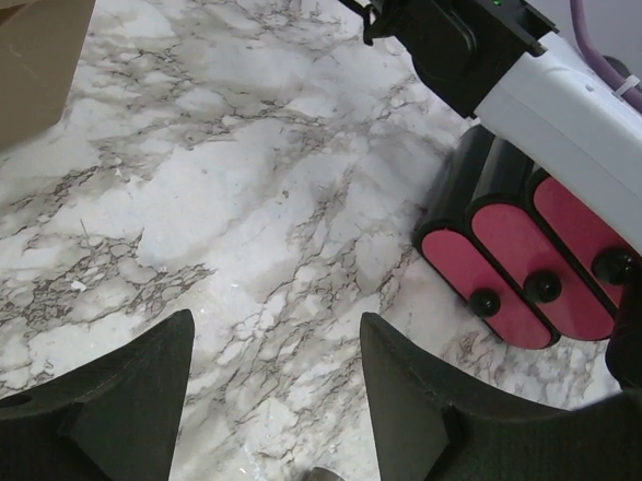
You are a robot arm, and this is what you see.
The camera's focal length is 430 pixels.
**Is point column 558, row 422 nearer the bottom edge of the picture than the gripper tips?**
yes

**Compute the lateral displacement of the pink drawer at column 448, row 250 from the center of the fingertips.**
right 160 mm

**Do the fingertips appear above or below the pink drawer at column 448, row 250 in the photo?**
below

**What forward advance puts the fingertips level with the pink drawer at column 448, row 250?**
205 mm

